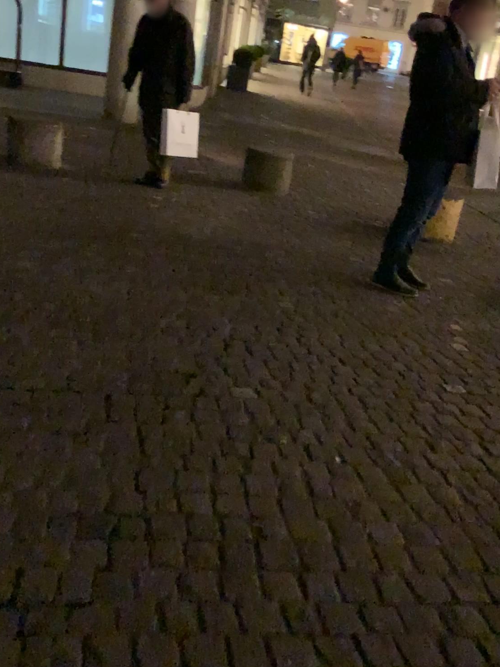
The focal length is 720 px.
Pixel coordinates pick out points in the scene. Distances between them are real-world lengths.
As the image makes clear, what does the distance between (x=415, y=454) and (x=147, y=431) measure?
0.95m

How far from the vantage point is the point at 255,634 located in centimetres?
165

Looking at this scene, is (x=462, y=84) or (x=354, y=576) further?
(x=462, y=84)

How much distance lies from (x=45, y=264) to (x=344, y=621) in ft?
9.22

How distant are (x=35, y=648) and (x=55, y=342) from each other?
165cm

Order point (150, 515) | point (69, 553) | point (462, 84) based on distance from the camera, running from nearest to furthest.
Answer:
point (69, 553), point (150, 515), point (462, 84)

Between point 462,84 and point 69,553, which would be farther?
point 462,84

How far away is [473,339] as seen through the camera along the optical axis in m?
3.88

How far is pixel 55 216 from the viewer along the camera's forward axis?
193 inches

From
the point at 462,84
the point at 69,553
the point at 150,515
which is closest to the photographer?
the point at 69,553

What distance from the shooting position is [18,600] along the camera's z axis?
1627 millimetres

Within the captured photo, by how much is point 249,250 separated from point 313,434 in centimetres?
240

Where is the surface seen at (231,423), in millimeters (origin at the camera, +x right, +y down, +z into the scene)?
(-64, 322, 2561)

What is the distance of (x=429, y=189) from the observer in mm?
4223

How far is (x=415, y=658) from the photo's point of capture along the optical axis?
1662mm

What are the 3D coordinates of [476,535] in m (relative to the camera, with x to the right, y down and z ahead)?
(0.67, 0.60, 2.15)

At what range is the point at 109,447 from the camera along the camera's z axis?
2285mm

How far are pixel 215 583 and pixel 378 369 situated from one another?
1691 mm

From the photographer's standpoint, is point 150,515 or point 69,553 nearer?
point 69,553

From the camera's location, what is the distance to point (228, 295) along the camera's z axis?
12.9 ft

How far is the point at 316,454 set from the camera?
8.05 feet

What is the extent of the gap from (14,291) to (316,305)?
1597mm

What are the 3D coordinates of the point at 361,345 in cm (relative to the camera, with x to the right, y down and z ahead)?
(54, 6, 351)
